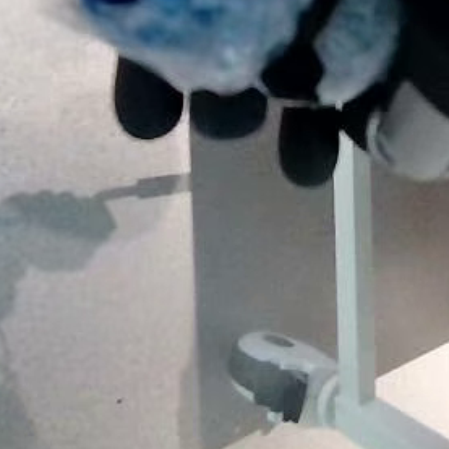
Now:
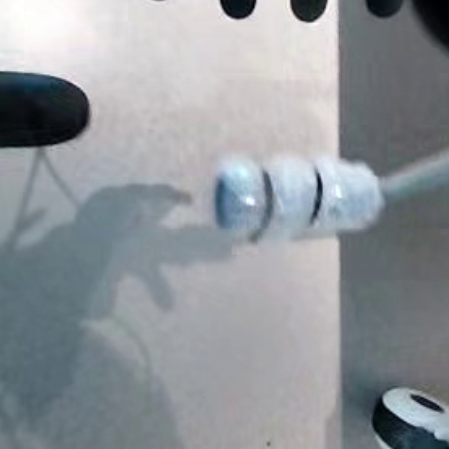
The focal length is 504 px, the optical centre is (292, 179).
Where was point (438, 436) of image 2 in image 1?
[282, 367]
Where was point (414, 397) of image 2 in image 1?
[267, 338]
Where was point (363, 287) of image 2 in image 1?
[214, 241]
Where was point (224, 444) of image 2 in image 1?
[70, 408]
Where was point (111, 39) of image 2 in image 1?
out of view
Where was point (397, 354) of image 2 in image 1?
[251, 302]
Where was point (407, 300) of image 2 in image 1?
[259, 251]
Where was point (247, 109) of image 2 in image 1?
[75, 61]
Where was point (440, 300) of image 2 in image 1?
[290, 249]
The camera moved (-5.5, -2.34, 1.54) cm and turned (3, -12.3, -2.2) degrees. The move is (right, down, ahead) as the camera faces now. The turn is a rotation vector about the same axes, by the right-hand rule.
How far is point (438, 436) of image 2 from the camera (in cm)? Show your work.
Same point in image 1: (282, 367)
Lens distortion: small
Without the rotation = (282, 367) rotated by (-3, 12.3, 2.2) degrees = (384, 403)
Shift in x = 384 - 438 = -54 px
Pixels from centre = 384 - 292 = 92 px
Depth = (focal length · move right - pixels from centre · move ahead) / shift = (504 · (-5.5) - 92 · 1.54) / (-54) = (-2772 - 141.68) / (-54) = -2913.68 / (-54) = 54.0 cm
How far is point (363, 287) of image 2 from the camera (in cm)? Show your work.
Same point in image 1: (214, 241)
Lens distortion: small
Without the rotation = (214, 241) rotated by (-3, 12.3, 2.2) degrees = (320, 266)
Shift in x = 320 - 363 = -43 px
Pixels from centre = 320 - 292 = 28 px
Depth = (focal length · move right - pixels from centre · move ahead) / shift = (504 · (-5.5) - 28 · 1.54) / (-43) = (-2772 - 43.12) / (-43) = -2815.12 / (-43) = 65.5 cm
